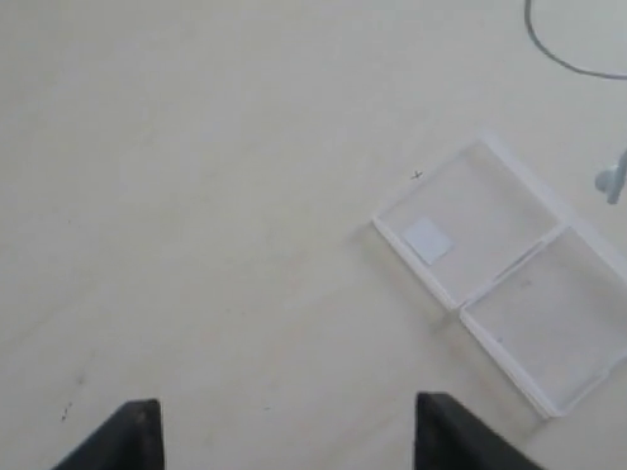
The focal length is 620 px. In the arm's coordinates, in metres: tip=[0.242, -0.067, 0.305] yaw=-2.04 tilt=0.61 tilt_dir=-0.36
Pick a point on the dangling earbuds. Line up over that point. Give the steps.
Dangling earbuds: at (618, 180)
Going straight down, the gripper lands at: (318, 435)
Error right in the image: about 0.223 m
Error up in the image: about 0.181 m
Image right, in the arm's axes = (cos(yaw), sin(yaw)) = (cos(-2.04), sin(-2.04)) = (-0.452, -0.892)
Image up, in the arm's axes = (-sin(yaw), cos(yaw)) = (0.892, -0.452)
Move = error right * image right + error up * image up = 0.223 * (-0.452, -0.892) + 0.181 * (0.892, -0.452) = (0.061, -0.281) m
Goal = tip + move = (0.242, -0.067) + (0.061, -0.281) = (0.303, -0.348) m
Distance to move = sqrt(0.061^2 + (-0.281)^2) = 0.288 m
Lined up before the move (within 0.02 m)? 0.288 >= 0.02, so no
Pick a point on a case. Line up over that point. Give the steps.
Case: at (560, 318)
Going straight down, the gripper lands at: (318, 435)
Error right in the image: about 0.170 m
Error up in the image: about 0.080 m
Image right, in the arm's axes = (cos(yaw), sin(yaw)) = (cos(-2.04), sin(-2.04)) = (-0.452, -0.892)
Image up, in the arm's axes = (-sin(yaw), cos(yaw)) = (0.892, -0.452)
Move = error right * image right + error up * image up = 0.170 * (-0.452, -0.892) + 0.080 * (0.892, -0.452) = (-0.005, -0.188) m
Goal = tip + move = (0.242, -0.067) + (-0.005, -0.188) = (0.237, -0.255) m
Distance to move = sqrt((-0.005)^2 + (-0.188)^2) = 0.188 m
Lined up before the move (within 0.02 m)? 0.188 >= 0.02, so no
